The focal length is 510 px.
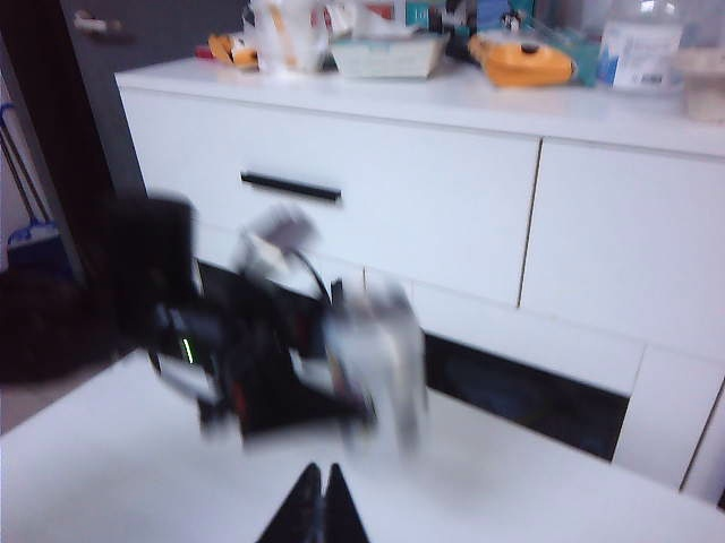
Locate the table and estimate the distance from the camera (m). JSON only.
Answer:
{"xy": [102, 474], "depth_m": 0.535}

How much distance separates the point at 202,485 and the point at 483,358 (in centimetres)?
34.4

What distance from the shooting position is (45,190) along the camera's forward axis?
166.5 cm

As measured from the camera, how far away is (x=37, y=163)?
1613 millimetres

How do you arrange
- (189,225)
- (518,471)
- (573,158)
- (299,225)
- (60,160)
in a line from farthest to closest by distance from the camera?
(60,160) → (518,471) → (573,158) → (189,225) → (299,225)

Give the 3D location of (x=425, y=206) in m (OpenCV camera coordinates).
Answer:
(0.062, -0.070, 0.568)

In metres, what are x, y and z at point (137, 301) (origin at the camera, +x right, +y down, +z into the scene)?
(-0.163, 0.022, 0.364)

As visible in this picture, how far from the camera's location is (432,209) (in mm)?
565

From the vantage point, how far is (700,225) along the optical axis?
0.437 meters

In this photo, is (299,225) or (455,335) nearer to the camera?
(299,225)

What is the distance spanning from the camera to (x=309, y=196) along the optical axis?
2.070ft

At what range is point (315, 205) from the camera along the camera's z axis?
0.650 m

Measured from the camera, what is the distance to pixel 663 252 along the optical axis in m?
0.463

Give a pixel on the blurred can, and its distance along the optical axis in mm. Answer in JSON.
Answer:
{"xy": [380, 352], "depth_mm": 330}

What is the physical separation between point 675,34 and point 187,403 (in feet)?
2.098

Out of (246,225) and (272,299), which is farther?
(246,225)

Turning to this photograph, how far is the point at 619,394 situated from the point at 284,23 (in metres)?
0.573

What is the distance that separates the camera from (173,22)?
53.80 inches

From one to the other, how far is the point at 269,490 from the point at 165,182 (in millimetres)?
491
